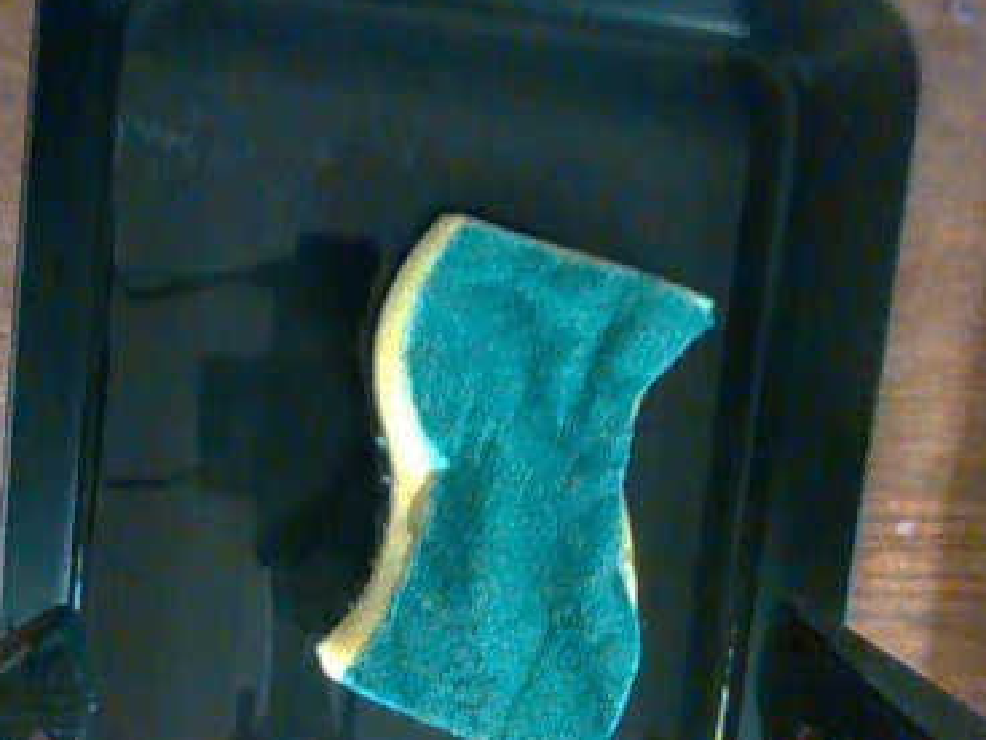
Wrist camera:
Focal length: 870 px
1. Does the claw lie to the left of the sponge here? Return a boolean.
true
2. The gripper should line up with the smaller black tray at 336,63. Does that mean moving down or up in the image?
up
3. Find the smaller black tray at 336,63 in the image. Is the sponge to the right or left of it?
right
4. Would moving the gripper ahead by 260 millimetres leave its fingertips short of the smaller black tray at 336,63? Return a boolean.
false
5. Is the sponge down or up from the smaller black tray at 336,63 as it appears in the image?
down
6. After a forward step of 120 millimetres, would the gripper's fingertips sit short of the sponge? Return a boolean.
false
